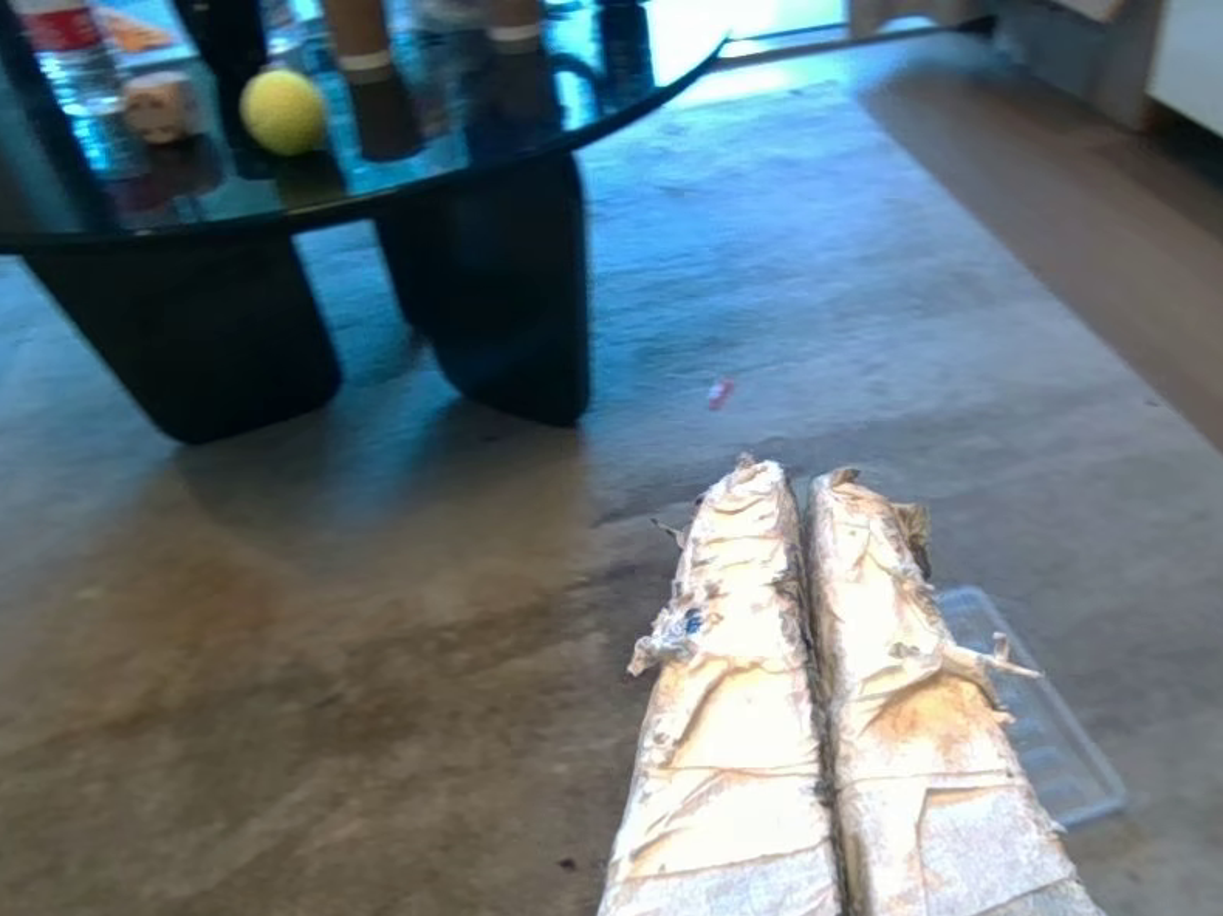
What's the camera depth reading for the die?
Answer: about 89.1 cm
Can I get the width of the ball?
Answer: about 6.8 cm
